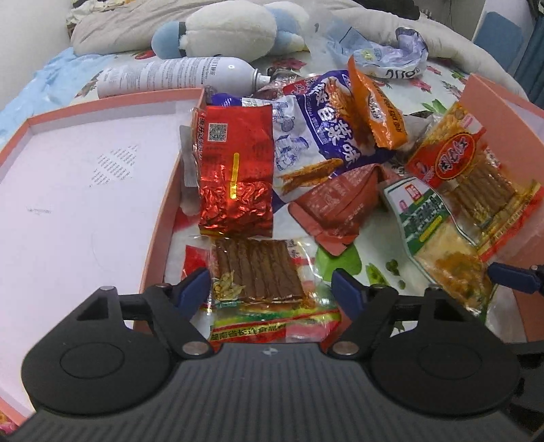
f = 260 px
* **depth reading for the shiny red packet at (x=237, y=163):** 7 inches
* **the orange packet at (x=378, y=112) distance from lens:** 8 inches
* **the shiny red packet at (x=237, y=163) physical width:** 2 inches
